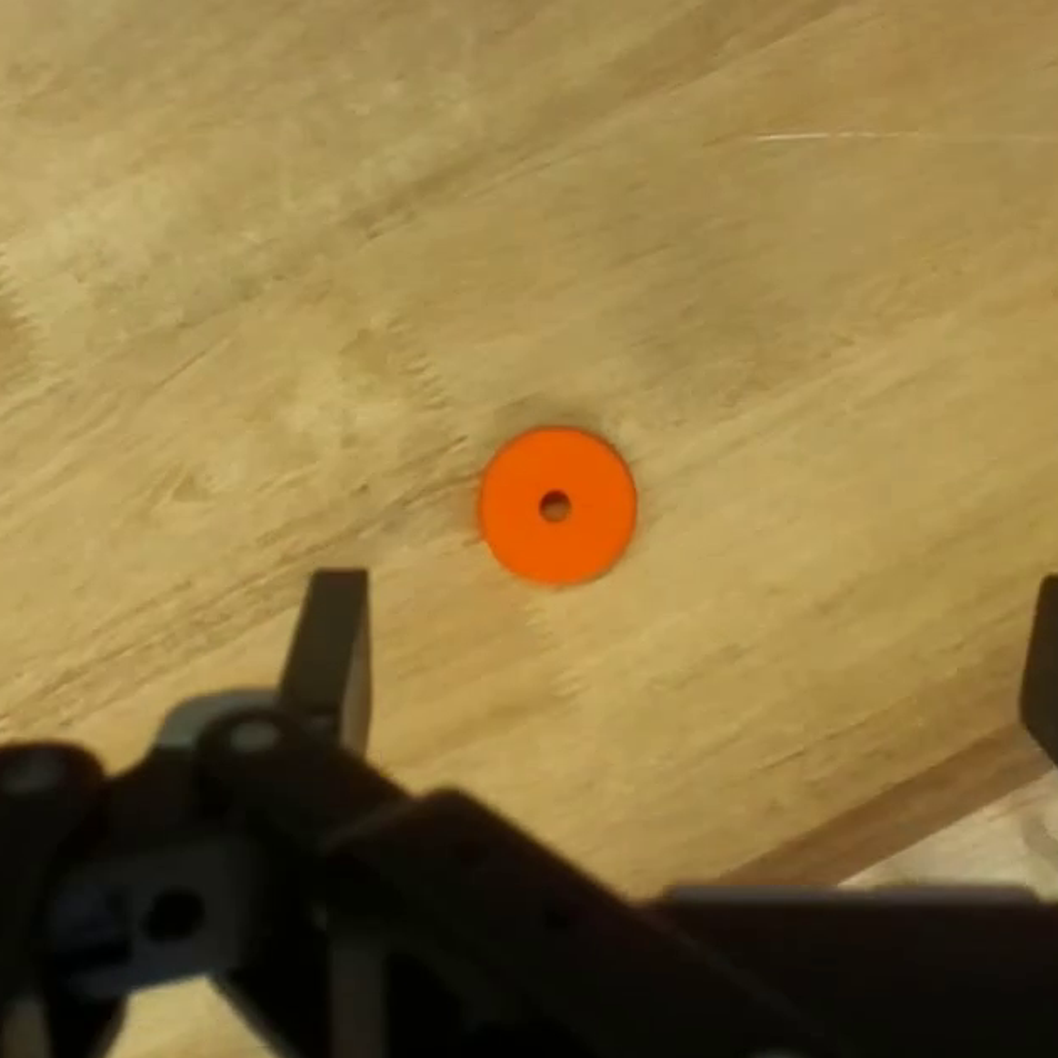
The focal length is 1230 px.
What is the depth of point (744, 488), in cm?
30.1
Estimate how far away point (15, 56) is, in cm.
29.5
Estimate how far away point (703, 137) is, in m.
0.297
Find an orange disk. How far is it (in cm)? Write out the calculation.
Pixel: (562, 498)
Opposite edges: (478, 506), (636, 506)
Apparent size = 636 - 478 = 158 px
Real size ≈ 3.7 cm
Distance = focal length · real size / apparent size = 1230 · 3.7 / 158 = 28.8 cm
